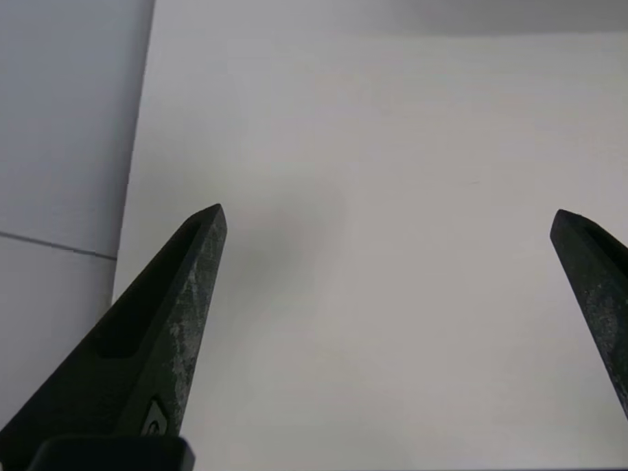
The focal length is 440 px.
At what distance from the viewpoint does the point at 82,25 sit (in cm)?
34.4

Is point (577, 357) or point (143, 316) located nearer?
point (143, 316)

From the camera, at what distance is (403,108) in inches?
13.98

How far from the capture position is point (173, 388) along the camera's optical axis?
0.285 ft

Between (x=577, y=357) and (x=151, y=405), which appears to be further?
(x=577, y=357)

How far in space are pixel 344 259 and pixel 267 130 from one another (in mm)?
129

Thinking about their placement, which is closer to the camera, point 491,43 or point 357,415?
point 357,415

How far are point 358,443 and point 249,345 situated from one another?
0.107m

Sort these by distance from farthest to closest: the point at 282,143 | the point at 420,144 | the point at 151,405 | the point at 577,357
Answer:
1. the point at 282,143
2. the point at 420,144
3. the point at 577,357
4. the point at 151,405

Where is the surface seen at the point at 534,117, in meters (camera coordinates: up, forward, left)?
(0.093, 0.331, -0.173)

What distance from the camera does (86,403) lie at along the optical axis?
7.0 centimetres

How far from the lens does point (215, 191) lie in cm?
37.4

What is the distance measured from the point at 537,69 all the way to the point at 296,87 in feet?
0.653

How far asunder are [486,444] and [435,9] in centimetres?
34.6

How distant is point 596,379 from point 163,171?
1.213 ft

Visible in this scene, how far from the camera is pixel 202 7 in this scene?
1.368 ft

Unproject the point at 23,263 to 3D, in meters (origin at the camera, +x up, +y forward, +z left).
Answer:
(-0.018, 0.306, 0.188)

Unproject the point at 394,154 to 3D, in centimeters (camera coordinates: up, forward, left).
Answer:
(6.5, 34.8, -6.5)

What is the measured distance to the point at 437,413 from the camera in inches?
11.88

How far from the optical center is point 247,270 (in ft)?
1.160

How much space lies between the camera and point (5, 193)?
11.41 inches

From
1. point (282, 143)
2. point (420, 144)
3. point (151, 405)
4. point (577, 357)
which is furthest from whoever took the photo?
point (282, 143)

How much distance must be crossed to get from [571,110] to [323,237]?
0.218 m
